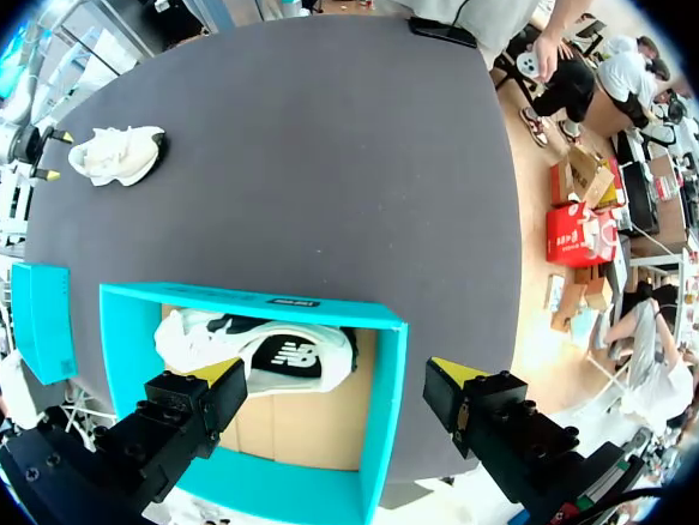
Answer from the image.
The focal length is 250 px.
- the surface at (536, 132) distance to camera: 1.091m.
- measured depth of the surface at (326, 115): 0.363m.
- the surface at (548, 326) distance to camera: 1.076m.
- lens-to-surface at (270, 297) distance: 0.304m.
